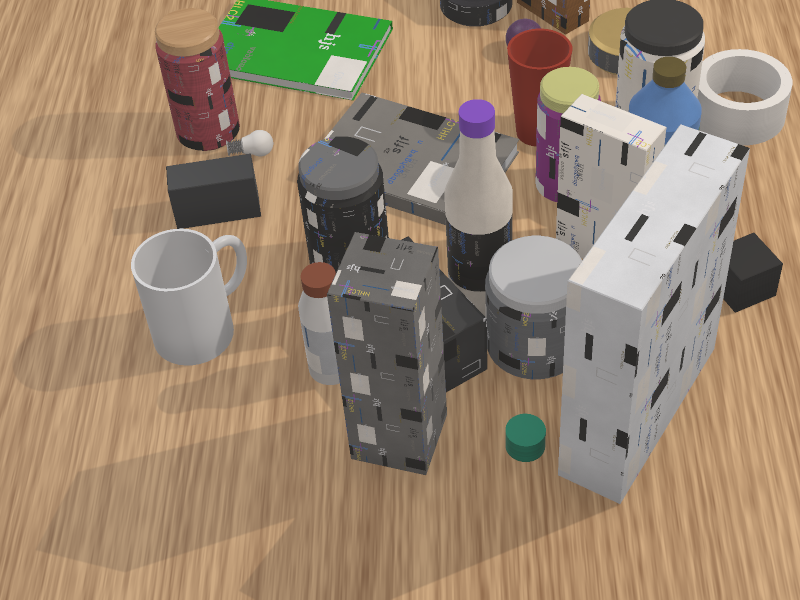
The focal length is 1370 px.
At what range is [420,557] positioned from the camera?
112.3cm

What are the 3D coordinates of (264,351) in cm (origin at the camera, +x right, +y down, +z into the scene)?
(-12.6, 4.8, 127.8)

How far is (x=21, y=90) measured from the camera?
155.6 cm

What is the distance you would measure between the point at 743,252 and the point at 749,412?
0.157 meters

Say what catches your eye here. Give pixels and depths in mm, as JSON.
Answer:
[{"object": "bottle", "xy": [318, 323], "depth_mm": 1183}, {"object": "jar", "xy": [197, 79], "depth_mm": 1390}]

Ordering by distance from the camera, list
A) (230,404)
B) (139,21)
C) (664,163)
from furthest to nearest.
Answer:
(139,21)
(230,404)
(664,163)

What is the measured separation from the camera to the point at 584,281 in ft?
3.221

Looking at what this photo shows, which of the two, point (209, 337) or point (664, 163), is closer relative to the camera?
point (664, 163)

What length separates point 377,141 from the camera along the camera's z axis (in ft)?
4.711

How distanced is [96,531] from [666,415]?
49.5 cm

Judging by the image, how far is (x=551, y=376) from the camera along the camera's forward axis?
4.035 ft

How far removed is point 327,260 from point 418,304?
27.7 centimetres

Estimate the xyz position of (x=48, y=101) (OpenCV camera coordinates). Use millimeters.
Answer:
(-395, -223, 1540)

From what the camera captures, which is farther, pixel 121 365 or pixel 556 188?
pixel 556 188

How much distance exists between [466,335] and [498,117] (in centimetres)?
36.7

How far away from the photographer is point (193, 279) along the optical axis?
129.3 centimetres

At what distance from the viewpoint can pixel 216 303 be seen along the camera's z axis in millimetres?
1238

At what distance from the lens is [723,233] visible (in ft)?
3.602
